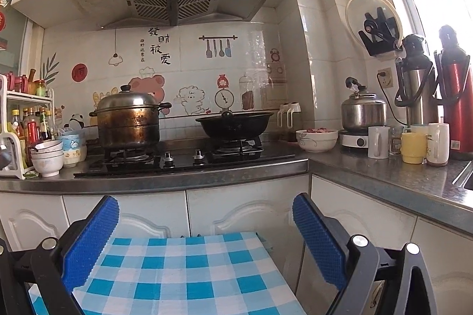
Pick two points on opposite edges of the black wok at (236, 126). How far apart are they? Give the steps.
True size: about 25.6 cm
Opposite edges: (202, 126), (267, 126)
Size in the image = 267 - 202 = 65 px
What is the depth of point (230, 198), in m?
0.63
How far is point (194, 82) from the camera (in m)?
1.12
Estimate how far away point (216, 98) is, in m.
1.14
